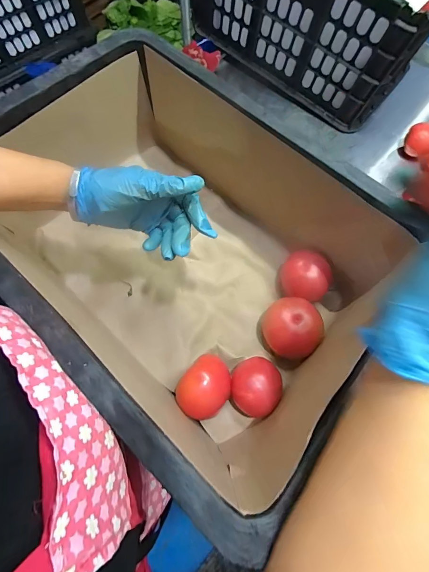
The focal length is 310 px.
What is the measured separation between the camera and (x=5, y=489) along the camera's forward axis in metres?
0.200

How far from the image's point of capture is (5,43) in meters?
0.771

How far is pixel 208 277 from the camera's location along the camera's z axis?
0.502m

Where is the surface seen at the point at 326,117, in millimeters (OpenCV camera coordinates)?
(262, -399, 644)

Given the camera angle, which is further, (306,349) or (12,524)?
(306,349)

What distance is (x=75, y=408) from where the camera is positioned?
235 mm

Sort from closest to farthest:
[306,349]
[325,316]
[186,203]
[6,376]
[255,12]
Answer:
[6,376] → [186,203] → [306,349] → [325,316] → [255,12]

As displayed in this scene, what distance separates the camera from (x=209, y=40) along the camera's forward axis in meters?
0.647

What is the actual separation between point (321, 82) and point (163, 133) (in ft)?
1.260

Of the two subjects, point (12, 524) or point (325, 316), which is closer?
point (12, 524)

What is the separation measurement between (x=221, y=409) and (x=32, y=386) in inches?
10.58

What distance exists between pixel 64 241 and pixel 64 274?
0.179ft

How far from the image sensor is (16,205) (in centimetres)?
29.5

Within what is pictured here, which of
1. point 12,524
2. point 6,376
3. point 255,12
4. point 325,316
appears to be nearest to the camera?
point 12,524

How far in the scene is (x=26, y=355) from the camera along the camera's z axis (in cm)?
22.6

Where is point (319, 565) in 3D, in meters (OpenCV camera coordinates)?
(0.062, 0.157, 0.210)

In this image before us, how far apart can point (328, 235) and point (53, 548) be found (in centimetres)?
40.5

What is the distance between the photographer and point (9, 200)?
0.941 feet

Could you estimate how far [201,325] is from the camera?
1.550ft

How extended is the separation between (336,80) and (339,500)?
27.11 inches

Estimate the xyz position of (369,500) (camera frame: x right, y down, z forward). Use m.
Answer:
(0.094, 0.123, 0.207)

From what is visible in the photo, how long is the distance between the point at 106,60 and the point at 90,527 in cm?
46.7
